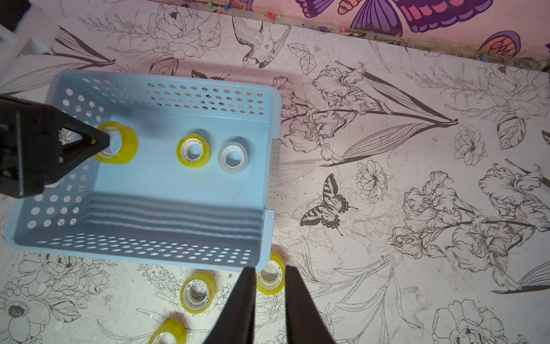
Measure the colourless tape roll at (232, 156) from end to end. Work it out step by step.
Physical size ≈ 4.6 cm
Endpoints: (233, 142), (233, 173)
Apparent size = 173 − 142 = 31 px
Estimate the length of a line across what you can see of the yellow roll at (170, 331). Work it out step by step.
Physical size ≈ 3.8 cm
Endpoints: (155, 331), (185, 331)
Apparent size = 185 − 155 = 30 px
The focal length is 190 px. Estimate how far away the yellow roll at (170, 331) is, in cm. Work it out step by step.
Depth = focal length × physical size ÷ apparent size = 190 × 3.8 ÷ 30 = 24.1 cm
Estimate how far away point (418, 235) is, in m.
0.298
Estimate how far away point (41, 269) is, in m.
0.287
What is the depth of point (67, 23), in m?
0.359
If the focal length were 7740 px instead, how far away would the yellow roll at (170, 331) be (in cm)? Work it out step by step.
Depth = focal length × physical size ÷ apparent size = 7740 × 3.8 ÷ 30 = 980.4 cm
